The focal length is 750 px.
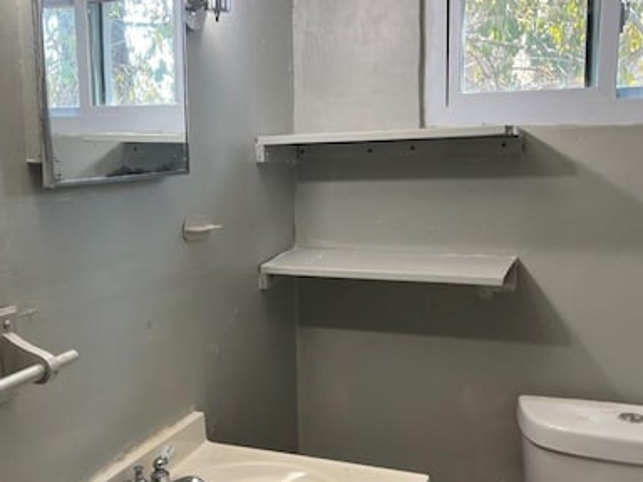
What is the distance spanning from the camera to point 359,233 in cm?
199

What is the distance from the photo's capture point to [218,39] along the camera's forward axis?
1.59 metres

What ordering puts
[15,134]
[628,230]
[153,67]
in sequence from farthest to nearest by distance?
[628,230] → [153,67] → [15,134]

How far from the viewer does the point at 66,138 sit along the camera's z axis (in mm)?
1083

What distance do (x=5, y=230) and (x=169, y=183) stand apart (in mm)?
450

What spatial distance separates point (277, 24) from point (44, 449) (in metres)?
1.21

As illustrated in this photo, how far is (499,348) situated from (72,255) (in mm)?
1155

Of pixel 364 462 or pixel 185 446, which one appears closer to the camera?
pixel 185 446

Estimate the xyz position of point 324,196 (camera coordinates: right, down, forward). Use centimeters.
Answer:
(0, -12, 201)

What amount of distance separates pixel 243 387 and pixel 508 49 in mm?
1033

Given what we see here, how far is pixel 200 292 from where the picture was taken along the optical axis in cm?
155

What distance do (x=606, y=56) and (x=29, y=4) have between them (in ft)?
4.26

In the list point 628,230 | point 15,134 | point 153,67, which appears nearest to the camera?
point 15,134

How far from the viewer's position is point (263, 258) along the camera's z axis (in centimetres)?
185

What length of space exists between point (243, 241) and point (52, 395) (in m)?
0.71

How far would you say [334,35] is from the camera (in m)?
1.95

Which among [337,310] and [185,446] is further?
[337,310]

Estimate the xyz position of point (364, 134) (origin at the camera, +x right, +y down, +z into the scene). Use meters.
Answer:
(0.10, -0.25, 1.76)

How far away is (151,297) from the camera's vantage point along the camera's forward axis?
137cm

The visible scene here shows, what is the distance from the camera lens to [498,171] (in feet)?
6.08

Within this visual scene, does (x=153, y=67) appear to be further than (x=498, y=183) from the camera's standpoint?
No

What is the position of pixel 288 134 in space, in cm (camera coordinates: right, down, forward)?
(-9, -28, 197)

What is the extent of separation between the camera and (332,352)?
6.75 ft
